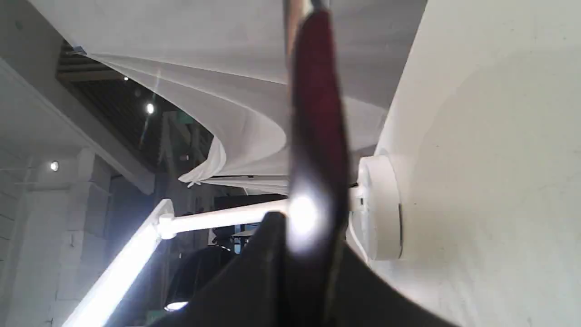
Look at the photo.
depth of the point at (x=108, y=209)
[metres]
4.96 m or so.

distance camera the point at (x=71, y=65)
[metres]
Its depth is about 3.70 m.

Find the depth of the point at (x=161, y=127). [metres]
Close to 5.93 m.

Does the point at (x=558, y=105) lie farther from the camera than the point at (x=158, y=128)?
no

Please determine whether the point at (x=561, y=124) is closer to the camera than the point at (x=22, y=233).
yes

